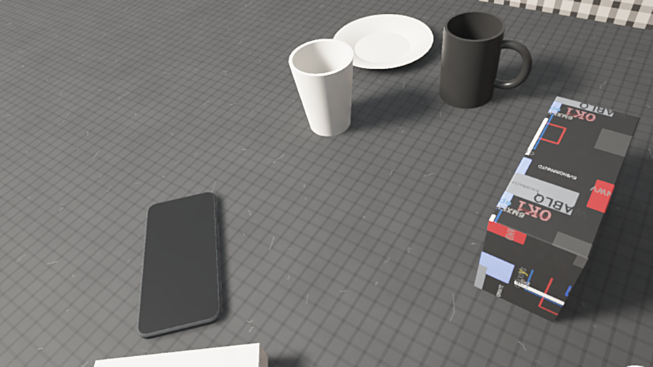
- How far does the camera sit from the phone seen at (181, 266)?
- 45.0cm
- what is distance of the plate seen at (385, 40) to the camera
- 68.6cm
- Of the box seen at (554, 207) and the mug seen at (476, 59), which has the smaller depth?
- the box
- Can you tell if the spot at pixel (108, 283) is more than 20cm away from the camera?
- yes
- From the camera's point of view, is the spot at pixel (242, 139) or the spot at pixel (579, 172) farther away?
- the spot at pixel (242, 139)
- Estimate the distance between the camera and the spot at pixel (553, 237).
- 32.2cm
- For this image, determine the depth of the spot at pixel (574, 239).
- 31.9cm
